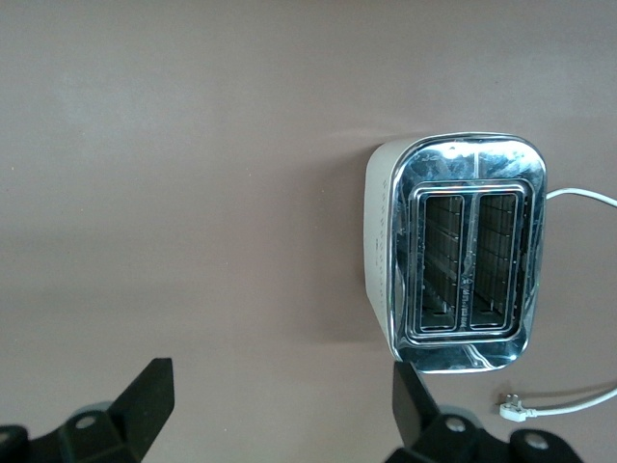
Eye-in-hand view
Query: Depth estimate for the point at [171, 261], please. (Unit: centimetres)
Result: 54.7 cm.
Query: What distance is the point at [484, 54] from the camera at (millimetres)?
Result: 494 mm.
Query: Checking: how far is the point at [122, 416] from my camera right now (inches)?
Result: 4.4 in.
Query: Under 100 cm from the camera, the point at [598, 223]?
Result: Yes.
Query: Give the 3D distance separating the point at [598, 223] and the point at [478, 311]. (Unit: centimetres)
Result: 30.5 cm.
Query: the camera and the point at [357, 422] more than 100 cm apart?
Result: No.
